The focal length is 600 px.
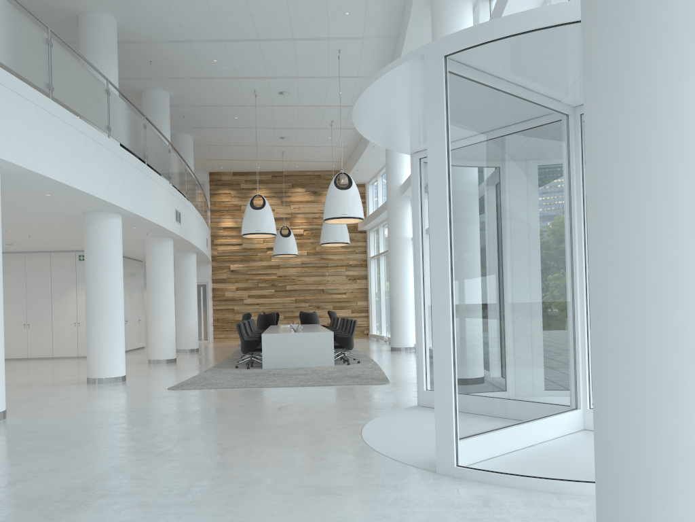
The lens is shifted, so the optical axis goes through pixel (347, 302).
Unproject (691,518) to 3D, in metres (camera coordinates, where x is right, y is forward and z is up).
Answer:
(1.16, 2.03, -0.73)

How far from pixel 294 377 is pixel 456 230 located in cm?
695

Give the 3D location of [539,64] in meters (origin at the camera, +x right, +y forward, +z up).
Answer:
(1.27, 3.99, 1.58)

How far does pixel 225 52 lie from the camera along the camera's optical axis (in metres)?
12.7

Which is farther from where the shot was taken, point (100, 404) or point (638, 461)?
point (100, 404)

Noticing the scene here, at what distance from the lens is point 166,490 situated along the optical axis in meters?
4.23

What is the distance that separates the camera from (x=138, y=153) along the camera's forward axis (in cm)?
1162

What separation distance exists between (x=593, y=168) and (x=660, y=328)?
2.18ft

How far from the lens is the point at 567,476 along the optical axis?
3927mm

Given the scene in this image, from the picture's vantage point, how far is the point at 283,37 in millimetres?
12082

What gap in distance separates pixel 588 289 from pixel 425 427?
2.74 metres

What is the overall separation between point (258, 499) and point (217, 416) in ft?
10.9

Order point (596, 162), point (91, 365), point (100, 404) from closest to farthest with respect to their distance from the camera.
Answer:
1. point (596, 162)
2. point (100, 404)
3. point (91, 365)

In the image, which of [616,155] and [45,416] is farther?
[45,416]

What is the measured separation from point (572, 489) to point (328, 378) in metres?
6.83

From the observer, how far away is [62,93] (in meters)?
8.61

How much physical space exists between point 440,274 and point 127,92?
1307cm

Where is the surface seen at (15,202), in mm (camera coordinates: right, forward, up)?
(-5394, 9773, 1630)

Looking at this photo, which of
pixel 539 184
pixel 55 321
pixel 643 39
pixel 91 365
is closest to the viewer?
pixel 643 39

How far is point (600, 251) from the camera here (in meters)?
2.28

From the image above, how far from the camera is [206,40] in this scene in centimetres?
1213

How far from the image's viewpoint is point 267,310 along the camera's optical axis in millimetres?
23725

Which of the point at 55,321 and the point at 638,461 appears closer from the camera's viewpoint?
the point at 638,461
